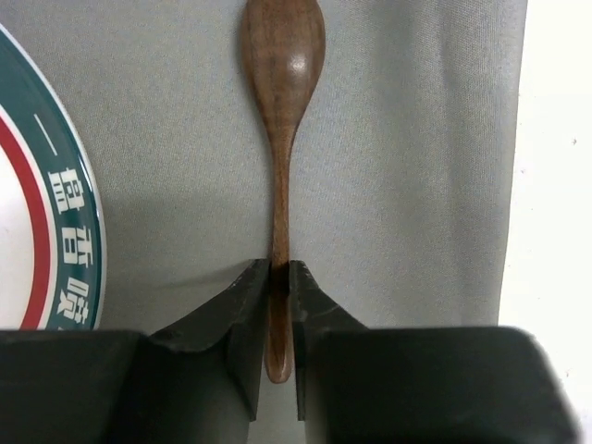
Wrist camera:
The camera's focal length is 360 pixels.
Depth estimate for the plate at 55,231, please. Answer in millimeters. 120 mm.
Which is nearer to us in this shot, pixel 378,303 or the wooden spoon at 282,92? The wooden spoon at 282,92.
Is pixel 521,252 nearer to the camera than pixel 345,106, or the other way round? Pixel 345,106.
